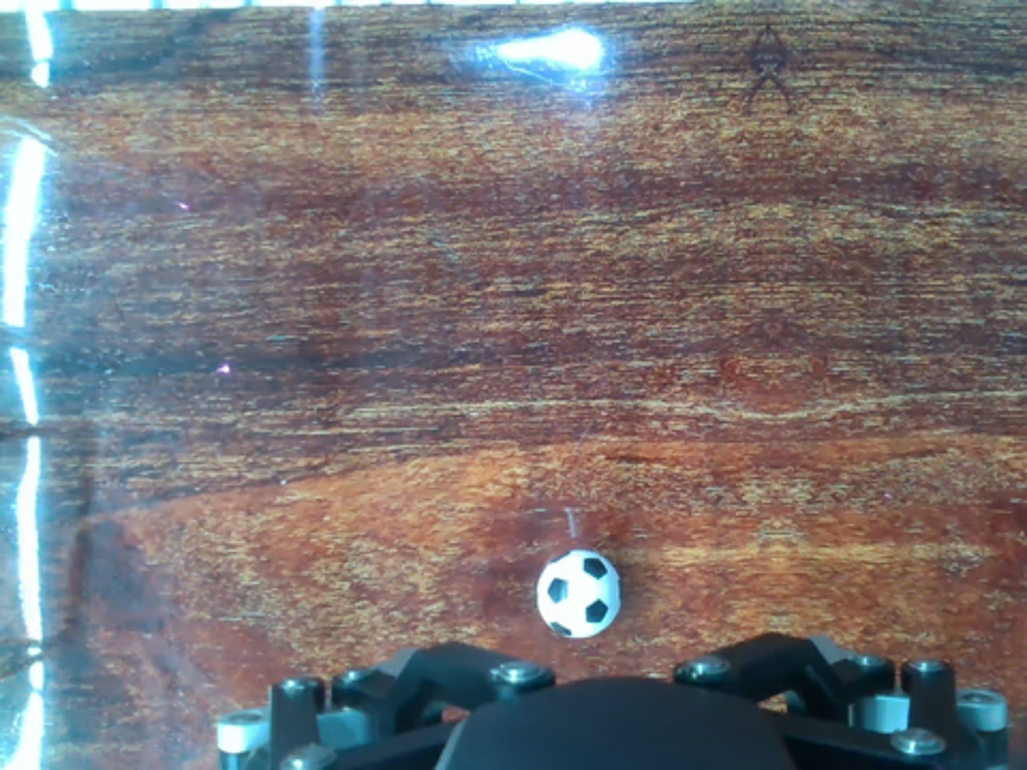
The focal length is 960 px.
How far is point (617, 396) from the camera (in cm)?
42.5
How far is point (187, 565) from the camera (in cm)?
42.0
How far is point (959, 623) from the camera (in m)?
0.427
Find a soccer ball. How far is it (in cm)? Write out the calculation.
Position in the image: (578, 580)
Endpoints: (578, 550), (578, 636)
Apparent size = 636 - 550 = 86 px
True size ≈ 3.4 cm
Distance from the camera = focal length × true size / apparent size = 960 × 3.4 / 86 = 38.0 cm
